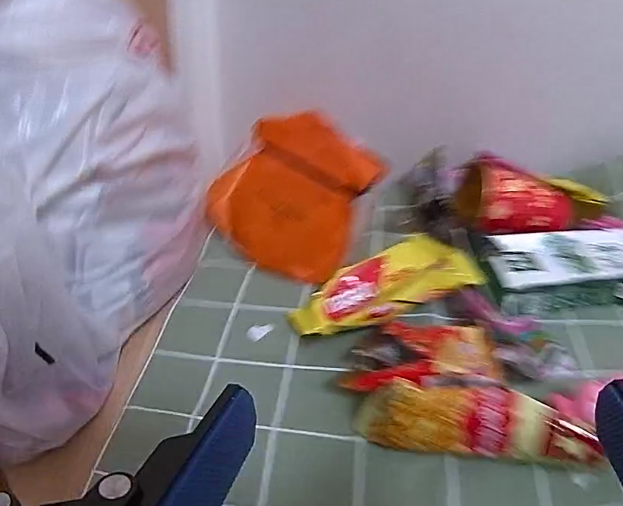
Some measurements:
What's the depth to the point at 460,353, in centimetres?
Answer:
25.3
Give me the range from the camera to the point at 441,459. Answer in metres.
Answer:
0.223
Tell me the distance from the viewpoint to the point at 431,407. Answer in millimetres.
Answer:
213
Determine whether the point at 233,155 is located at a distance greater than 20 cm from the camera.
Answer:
Yes.
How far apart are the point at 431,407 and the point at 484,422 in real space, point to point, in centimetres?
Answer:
2.7
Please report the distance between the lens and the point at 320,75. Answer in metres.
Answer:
0.392
